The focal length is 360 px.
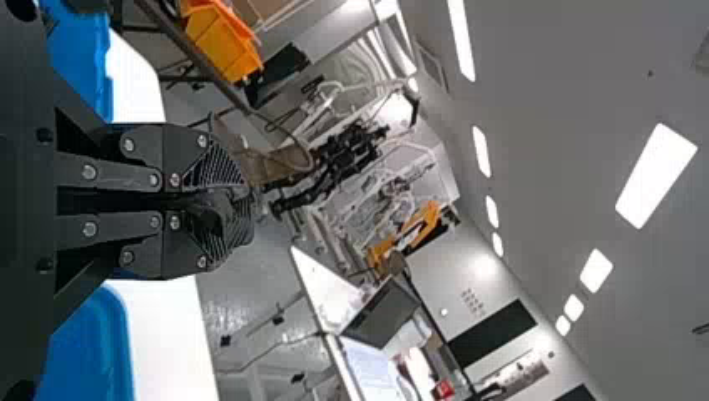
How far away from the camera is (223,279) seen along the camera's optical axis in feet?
7.067

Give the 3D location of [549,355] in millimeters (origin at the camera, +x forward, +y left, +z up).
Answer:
(7856, -4123, -3413)

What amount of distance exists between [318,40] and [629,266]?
4.902m

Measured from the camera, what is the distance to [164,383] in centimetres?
36.9

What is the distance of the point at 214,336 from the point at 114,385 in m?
1.741

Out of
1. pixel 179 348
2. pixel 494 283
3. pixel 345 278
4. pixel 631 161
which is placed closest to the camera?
pixel 179 348

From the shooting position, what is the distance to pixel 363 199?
5265mm

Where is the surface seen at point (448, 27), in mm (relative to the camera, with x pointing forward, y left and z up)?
(4381, -1076, 2081)

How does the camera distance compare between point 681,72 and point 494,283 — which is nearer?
point 681,72

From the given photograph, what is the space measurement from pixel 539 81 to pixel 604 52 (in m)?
0.911

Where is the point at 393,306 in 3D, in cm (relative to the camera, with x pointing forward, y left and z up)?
(117.7, -10.9, -35.0)

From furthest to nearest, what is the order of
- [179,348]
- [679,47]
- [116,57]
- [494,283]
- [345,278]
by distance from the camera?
[494,283], [345,278], [679,47], [116,57], [179,348]

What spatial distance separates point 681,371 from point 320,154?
4.765m

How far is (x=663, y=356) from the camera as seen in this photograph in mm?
4358

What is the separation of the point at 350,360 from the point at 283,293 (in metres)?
1.883

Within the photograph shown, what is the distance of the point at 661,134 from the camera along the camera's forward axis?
2.269 meters

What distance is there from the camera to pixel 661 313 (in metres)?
3.796

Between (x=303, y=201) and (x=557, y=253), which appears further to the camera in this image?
(x=557, y=253)

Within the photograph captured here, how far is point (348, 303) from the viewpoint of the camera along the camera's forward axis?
1384 millimetres

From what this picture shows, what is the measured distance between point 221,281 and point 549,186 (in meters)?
3.956

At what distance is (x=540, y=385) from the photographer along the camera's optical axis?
25.603ft

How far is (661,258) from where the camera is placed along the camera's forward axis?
126.94 inches

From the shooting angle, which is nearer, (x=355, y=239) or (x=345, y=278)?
(x=345, y=278)
